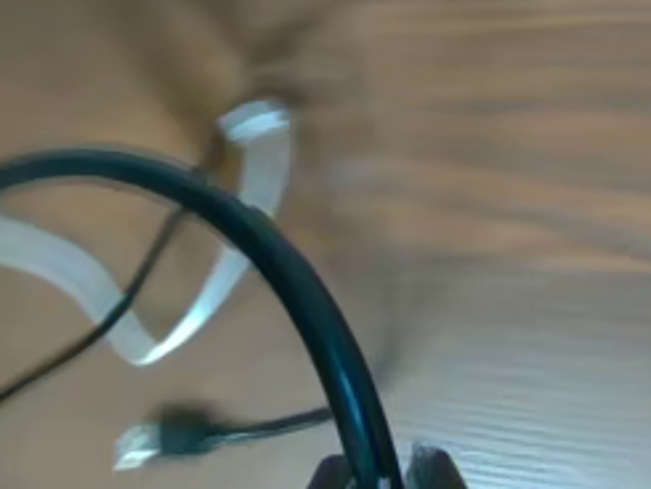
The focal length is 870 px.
What's the range from the camera to the spot at (x=184, y=3)? Give it in centimetres. No need to be exact. Tell me briefly. Around 35cm.
How much distance separates the camera from the spot at (x=649, y=75)? Give it in centimetres. No need to be exact. Tell me briefly. The spot at (x=649, y=75) sits about 27cm away.
Depth to the spot at (x=62, y=330), please. Give it in centimetres. No need to be exact. Tell me briefly. Roughly 37cm.
If you stretched a string from the spot at (x=94, y=482) straight to the spot at (x=62, y=330), how long would it be? Give it in centimetres. No need to be exact. Tell me briefly. Around 6cm.
Camera-wise, the spot at (x=421, y=272) or the spot at (x=94, y=482), which is closer? Tell me briefly. The spot at (x=421, y=272) is nearer the lens.
How long would a straight line from the spot at (x=649, y=75) to the spot at (x=267, y=330) be? Give it in centimetres. No need to be exact. Tell me briefly. It's about 16cm.
how far away is the spot at (x=267, y=330) from the camera in this shot
Give it in centimetres. No need to be exact. Tell me briefly. Looks like 33cm.
